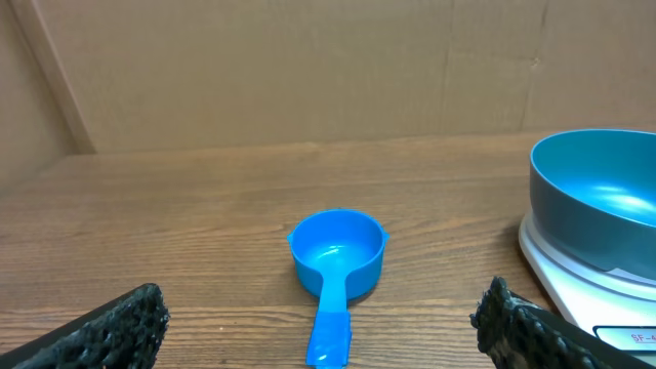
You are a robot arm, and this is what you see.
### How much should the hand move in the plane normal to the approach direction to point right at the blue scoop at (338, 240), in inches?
0.4 inches right; 5.2 inches down

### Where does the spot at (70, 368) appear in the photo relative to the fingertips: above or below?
Below

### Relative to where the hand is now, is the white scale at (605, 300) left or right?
Right

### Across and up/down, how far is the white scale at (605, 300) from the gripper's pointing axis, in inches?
8.3 inches right; 4.6 inches down

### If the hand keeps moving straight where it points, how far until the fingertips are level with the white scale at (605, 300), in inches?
About 4.6 inches

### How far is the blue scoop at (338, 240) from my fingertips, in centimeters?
About 25.3 centimeters

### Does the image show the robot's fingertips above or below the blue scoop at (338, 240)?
Below

